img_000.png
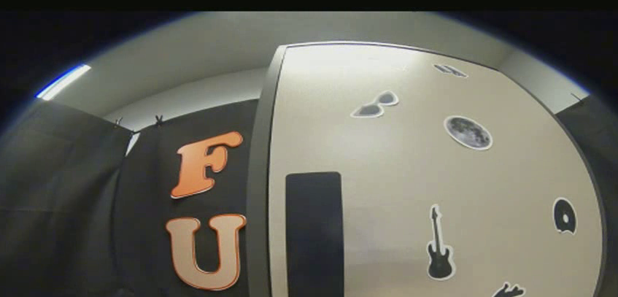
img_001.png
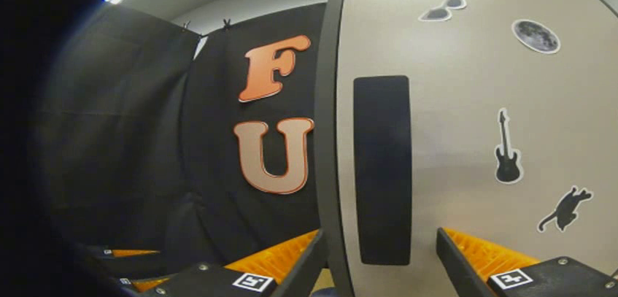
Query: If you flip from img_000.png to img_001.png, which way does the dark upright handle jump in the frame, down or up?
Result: Up.
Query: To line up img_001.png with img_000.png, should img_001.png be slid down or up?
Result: Down.
